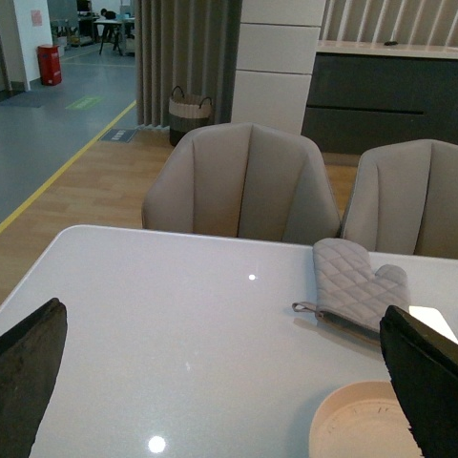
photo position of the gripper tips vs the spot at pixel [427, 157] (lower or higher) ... lower
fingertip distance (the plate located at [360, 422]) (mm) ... 443
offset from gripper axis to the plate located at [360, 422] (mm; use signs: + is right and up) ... [196, -345]
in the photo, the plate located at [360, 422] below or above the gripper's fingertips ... below
